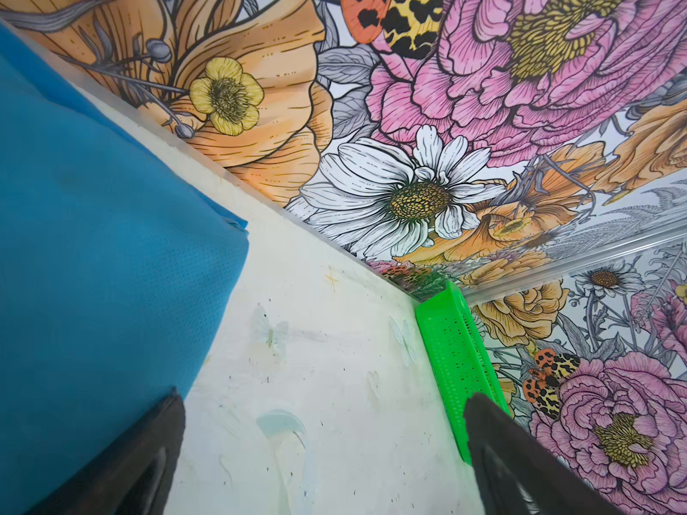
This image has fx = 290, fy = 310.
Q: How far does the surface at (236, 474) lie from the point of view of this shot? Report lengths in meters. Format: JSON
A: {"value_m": 0.17}
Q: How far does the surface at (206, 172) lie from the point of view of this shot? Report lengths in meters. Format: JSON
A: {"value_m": 0.24}
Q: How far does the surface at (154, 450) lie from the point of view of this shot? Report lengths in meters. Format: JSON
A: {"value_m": 0.08}
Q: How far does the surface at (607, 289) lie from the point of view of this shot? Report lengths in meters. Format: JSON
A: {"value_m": 0.77}
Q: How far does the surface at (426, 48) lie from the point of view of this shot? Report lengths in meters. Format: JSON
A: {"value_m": 0.24}
